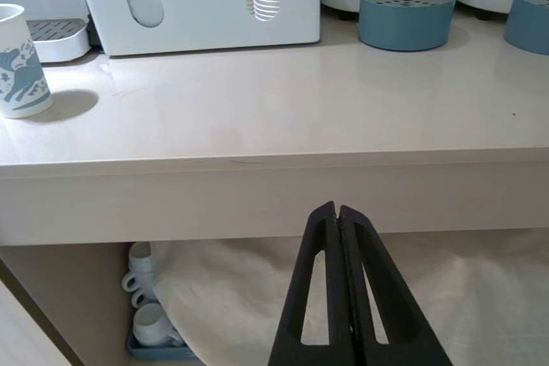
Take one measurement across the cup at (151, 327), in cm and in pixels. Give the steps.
Physical size ≈ 7.8 cm
Edges: (140, 307), (162, 345)
Apparent size = √((162 − 140)² + (345 − 307)²) = 44 px
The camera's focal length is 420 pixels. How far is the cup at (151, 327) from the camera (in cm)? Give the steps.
Distance from the camera = focal length × physical size ÷ apparent size = 420 × 7.8 ÷ 44 = 74.5 cm
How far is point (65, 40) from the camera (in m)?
0.510
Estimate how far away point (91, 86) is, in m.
0.474
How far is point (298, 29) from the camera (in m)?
0.527
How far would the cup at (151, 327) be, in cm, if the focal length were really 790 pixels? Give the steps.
Distance from the camera = focal length × physical size ÷ apparent size = 790 × 7.8 ÷ 44 = 140.0 cm
